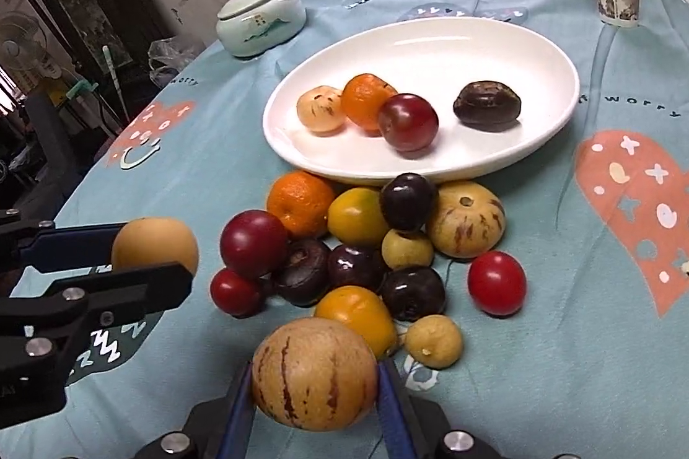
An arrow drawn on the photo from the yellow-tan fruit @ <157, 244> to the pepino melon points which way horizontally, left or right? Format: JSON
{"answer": "right"}
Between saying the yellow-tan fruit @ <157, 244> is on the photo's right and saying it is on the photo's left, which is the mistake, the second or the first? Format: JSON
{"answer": "the first"}
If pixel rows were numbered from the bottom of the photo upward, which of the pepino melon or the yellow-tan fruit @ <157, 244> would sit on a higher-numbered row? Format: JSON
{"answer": "the yellow-tan fruit"}
